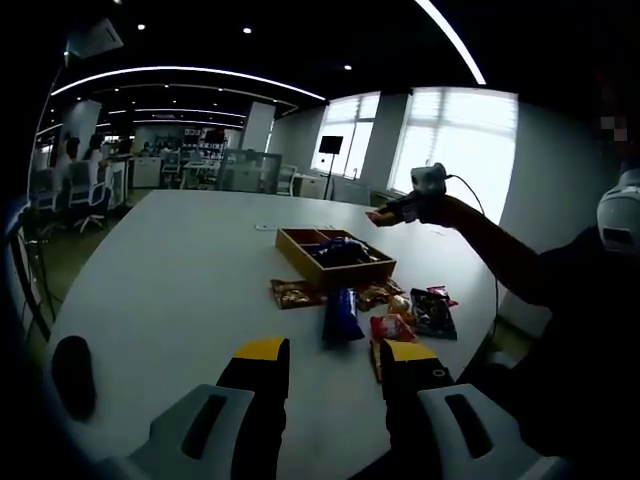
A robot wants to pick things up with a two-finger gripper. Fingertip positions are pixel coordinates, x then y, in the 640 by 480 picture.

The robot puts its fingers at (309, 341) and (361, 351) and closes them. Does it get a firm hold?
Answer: No

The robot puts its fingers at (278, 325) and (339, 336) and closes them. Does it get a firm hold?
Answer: No

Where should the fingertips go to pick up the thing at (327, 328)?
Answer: [[315, 317], [360, 322]]

